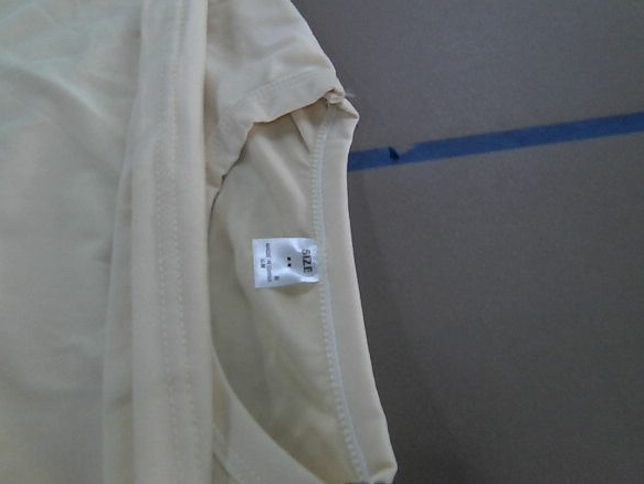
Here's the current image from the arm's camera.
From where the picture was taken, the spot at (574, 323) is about 20 cm away.
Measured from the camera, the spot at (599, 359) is 19 cm away.
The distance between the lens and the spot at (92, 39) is 26 cm.
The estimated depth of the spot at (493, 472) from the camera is 18 cm.
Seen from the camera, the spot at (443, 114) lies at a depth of 24 cm.
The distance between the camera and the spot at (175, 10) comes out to 23 cm.
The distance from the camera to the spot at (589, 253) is 21 cm.
